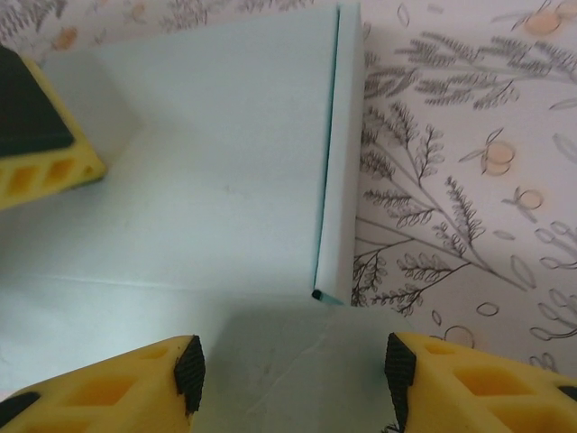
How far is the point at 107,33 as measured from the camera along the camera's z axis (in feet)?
0.737

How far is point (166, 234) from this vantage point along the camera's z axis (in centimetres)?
11.2

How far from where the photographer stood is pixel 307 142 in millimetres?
106

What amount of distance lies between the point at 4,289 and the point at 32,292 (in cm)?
1.5

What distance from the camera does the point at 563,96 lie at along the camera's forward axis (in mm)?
130

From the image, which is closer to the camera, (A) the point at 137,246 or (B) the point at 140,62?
(A) the point at 137,246

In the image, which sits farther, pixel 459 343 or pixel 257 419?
pixel 459 343

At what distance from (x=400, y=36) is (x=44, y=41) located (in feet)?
0.793

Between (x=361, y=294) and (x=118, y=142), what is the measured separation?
107mm

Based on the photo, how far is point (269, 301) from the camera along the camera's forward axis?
3.70 inches

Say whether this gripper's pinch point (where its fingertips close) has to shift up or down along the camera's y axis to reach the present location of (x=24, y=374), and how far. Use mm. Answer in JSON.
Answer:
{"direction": "down", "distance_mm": 18}

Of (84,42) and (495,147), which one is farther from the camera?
(84,42)

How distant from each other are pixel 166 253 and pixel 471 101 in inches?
5.07

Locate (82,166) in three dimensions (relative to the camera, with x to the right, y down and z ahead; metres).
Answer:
(-0.067, -0.016, 0.112)

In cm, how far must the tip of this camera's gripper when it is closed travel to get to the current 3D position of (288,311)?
1.1

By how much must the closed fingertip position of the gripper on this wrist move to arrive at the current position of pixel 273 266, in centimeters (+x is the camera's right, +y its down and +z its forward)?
(-0.6, -2.2, 0.3)

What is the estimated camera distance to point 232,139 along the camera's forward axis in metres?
0.115

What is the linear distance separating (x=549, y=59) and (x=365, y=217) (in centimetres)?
9.4

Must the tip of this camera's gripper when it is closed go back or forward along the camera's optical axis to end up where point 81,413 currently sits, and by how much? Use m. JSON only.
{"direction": "back", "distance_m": 0.036}

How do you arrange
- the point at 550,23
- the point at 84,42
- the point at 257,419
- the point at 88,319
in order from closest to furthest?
the point at 257,419 < the point at 88,319 < the point at 550,23 < the point at 84,42

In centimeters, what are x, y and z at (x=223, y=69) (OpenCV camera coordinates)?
(-2.5, -5.4, 12.8)

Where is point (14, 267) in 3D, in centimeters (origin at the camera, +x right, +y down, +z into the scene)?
(-10.4, 1.9, 13.1)

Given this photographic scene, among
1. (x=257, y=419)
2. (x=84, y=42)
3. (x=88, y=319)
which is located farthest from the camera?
(x=84, y=42)

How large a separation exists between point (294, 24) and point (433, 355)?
11.4cm

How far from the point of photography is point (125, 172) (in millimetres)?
126

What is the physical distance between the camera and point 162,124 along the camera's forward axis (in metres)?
0.128

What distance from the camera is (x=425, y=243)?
0.128 m
